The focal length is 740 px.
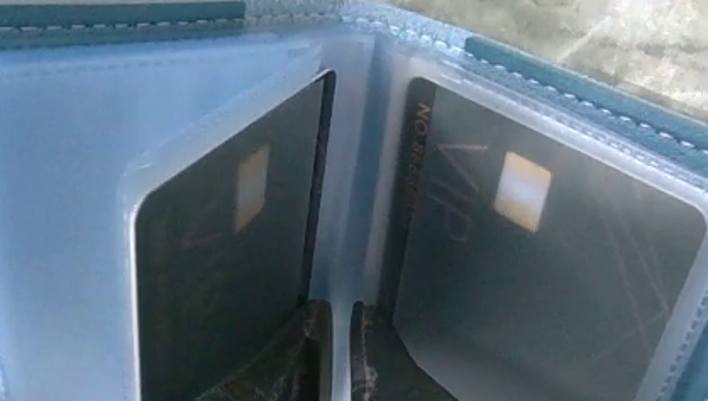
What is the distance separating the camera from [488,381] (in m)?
0.130

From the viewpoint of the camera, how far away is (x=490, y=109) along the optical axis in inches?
4.42

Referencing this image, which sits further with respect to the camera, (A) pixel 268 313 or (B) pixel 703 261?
(A) pixel 268 313

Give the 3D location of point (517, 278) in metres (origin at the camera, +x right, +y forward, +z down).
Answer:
(0.026, 0.118, 0.013)

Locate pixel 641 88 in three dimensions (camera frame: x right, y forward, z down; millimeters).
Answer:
(40, 103, -16)

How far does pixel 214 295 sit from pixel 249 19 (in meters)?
0.045

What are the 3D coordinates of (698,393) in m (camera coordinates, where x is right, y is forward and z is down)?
(0.052, 0.108, 0.029)

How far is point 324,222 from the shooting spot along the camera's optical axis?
0.458ft

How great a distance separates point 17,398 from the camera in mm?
116

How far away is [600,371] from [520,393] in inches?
0.68

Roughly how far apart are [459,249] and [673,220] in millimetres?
37

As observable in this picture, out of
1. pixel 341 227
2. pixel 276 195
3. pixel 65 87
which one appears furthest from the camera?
pixel 341 227

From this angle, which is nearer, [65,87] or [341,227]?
[65,87]

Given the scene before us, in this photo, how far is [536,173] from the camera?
11.0 cm

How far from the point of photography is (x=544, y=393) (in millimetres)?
122

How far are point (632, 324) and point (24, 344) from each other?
0.299 ft

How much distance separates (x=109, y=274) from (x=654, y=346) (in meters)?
0.082

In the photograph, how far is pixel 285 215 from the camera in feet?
0.417

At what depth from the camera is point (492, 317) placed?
0.408 feet

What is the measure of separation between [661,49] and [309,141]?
0.189 feet

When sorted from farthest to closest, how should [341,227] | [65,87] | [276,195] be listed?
[341,227], [276,195], [65,87]

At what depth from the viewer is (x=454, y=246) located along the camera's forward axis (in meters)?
0.125

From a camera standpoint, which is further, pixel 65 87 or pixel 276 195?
pixel 276 195
